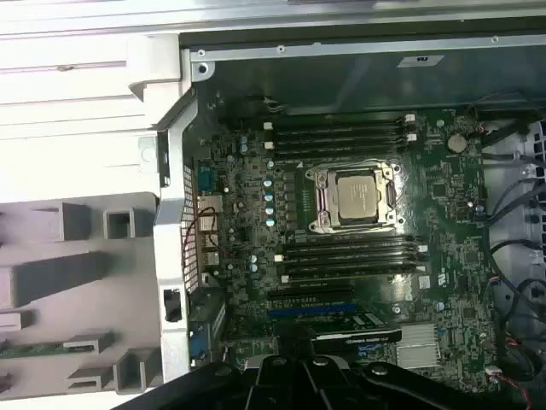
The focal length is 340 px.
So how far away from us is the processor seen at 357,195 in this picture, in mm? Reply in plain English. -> 352mm.
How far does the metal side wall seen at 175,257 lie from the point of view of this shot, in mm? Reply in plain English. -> Maybe 204mm.
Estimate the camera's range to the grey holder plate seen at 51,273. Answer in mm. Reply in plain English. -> Looks like 275mm.
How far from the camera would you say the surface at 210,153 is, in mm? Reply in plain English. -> It's about 339mm away.
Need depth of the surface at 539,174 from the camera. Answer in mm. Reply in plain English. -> About 361mm from the camera.
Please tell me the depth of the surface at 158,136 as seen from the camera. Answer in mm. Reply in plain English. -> Somewhere near 223mm.
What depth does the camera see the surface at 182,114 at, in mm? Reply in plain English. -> About 223mm.
